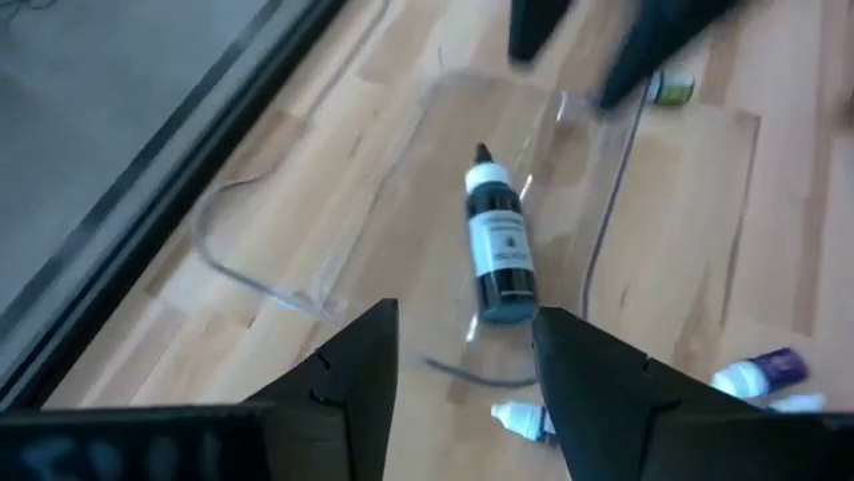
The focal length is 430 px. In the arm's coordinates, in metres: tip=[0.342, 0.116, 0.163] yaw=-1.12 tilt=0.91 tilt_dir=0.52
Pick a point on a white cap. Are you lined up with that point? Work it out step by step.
White cap: pixel (487, 173)
Where the gripper would land if lowered straight down: (475, 424)
Gap right in the picture ~ 0.015 m
Gap up in the picture ~ 0.136 m
Picture right, in the arm's axes = (cos(yaw), sin(yaw)) = (cos(-1.12), sin(-1.12)) = (0.436, -0.900)
Picture up, in the arm's axes = (-sin(yaw), cos(yaw)) = (0.900, 0.436)
Move = gap right * picture right + gap up * picture up = 0.015 * (0.436, -0.900) + 0.136 * (0.900, 0.436) = (0.129, 0.046) m
New position = tip + move = (0.342, 0.116) + (0.129, 0.046) = (0.471, 0.162) m
Distance to move = sqrt(0.129**2 + 0.046**2) = 0.137 m
Lined up (within 0.02 m)? 0.137 >= 0.02, so no
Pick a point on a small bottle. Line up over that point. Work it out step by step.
Small bottle: pixel (766, 373)
Where the gripper would land if lowered straight down: (475, 424)
Gap right in the picture ~ 0.148 m
Gap up in the picture ~ 0.017 m
Picture right, in the arm's axes = (cos(yaw), sin(yaw)) = (cos(-1.12), sin(-1.12)) = (0.436, -0.900)
Picture up, in the arm's axes = (-sin(yaw), cos(yaw)) = (0.900, 0.436)
Move = gap right * picture right + gap up * picture up = 0.148 * (0.436, -0.900) + 0.017 * (0.900, 0.436) = (0.080, -0.126) m
New position = tip + move = (0.342, 0.116) + (0.080, -0.126) = (0.422, -0.010) m
Distance to move = sqrt(0.080**2 + (-0.126)**2) = 0.149 m
Lined up before moving (within 0.02 m)? 0.149 >= 0.02, so no
